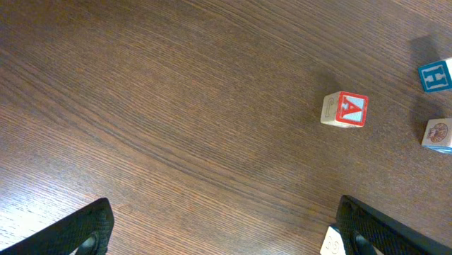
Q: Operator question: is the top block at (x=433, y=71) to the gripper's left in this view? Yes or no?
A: no
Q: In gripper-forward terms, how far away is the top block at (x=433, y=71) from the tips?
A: Roughly 17.3 cm.
